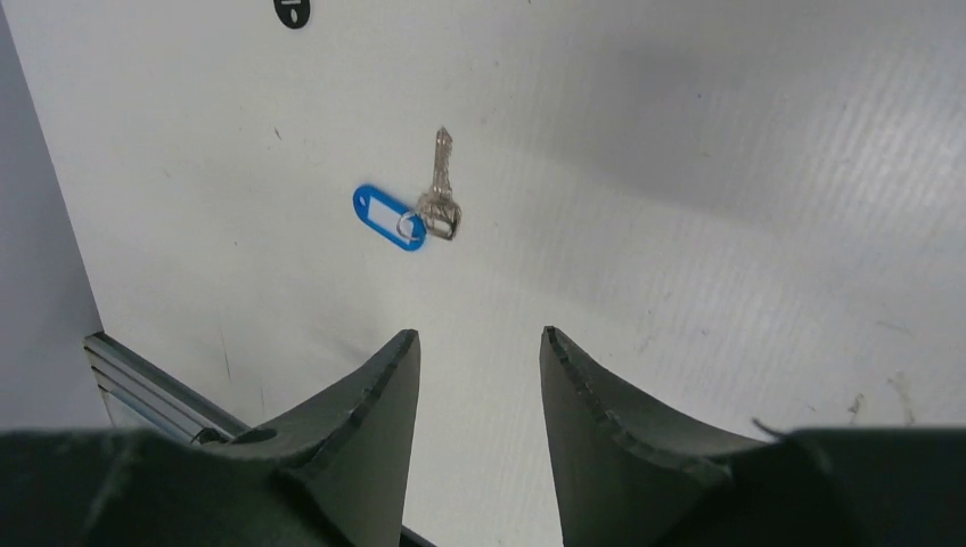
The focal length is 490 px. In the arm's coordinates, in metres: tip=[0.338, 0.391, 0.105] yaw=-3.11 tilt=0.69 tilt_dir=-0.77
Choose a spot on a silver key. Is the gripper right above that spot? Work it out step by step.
Silver key: at (438, 210)
Going straight down, the gripper lands at: (577, 252)
Gap right in the picture ≈ -0.072 m
Gap up in the picture ≈ 0.009 m
Picture right, in the arm's axes = (cos(yaw), sin(yaw)) = (cos(-3.11), sin(-3.11)) = (-1.000, -0.032)
Picture up, in the arm's axes = (-sin(yaw), cos(yaw)) = (0.032, -1.000)
Move = gap right × picture right + gap up × picture up = -0.072 × (-1.000, -0.032) + 0.009 × (0.032, -1.000) = (0.072, -0.007) m
New position = tip + move = (0.338, 0.391) + (0.072, -0.007) = (0.410, 0.384) m
Length of the move = √(0.072² + (-0.007)²) = 0.072 m
Lined up (within 0.02 m)? 0.072 ≥ 0.02, so no
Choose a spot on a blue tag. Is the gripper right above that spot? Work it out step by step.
Blue tag: at (384, 211)
Going straight down, the gripper lands at: (577, 252)
Gap right in the picture ≈ -0.106 m
Gap up in the picture ≈ 0.004 m
Picture right, in the arm's axes = (cos(yaw), sin(yaw)) = (cos(-3.11), sin(-3.11)) = (-1.000, -0.032)
Picture up, in the arm's axes = (-sin(yaw), cos(yaw)) = (0.032, -1.000)
Move = gap right × picture right + gap up × picture up = -0.106 × (-1.000, -0.032) + 0.004 × (0.032, -1.000) = (0.106, -0.001) m
New position = tip + move = (0.338, 0.391) + (0.106, -0.001) = (0.444, 0.390) m
Length of the move = √(0.106² + (-0.001)²) = 0.106 m
Lined up (within 0.02 m)? 0.106 ≥ 0.02, so no
